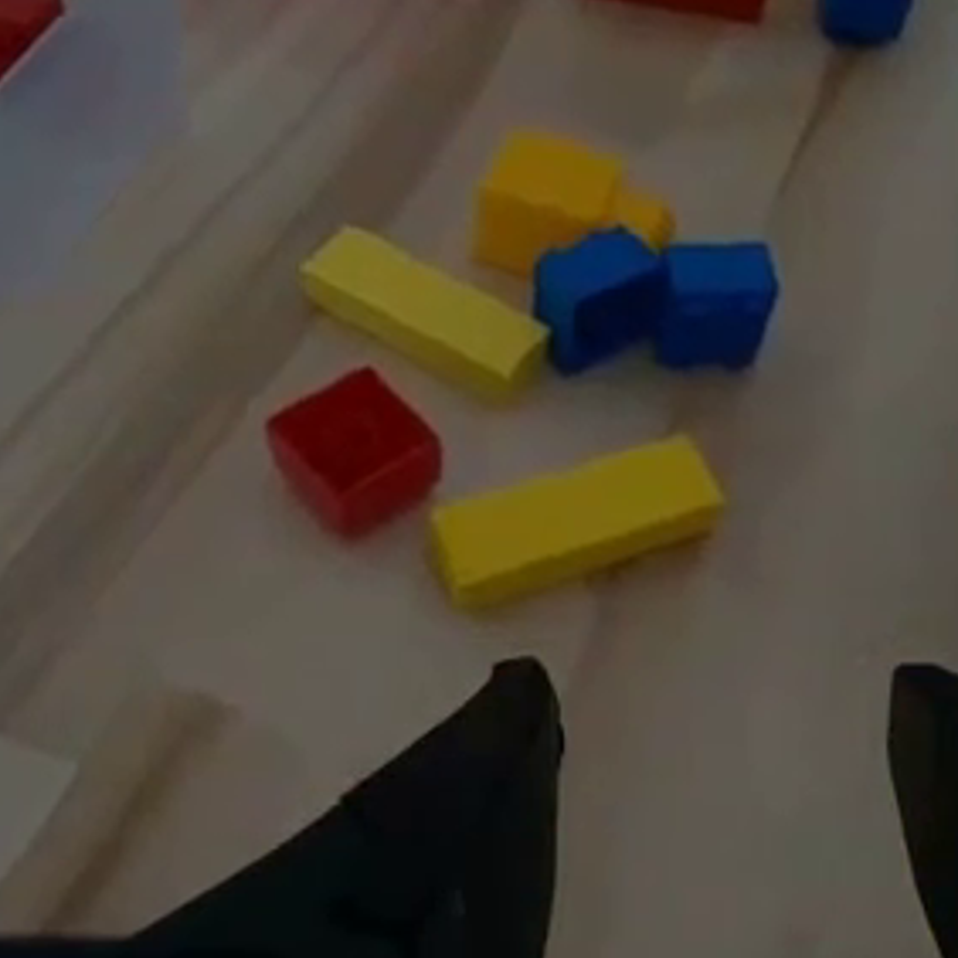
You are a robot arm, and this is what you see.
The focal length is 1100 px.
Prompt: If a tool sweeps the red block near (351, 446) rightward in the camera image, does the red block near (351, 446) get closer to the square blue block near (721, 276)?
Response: Yes

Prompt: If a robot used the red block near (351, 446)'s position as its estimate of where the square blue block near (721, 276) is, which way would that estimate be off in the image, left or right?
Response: Left

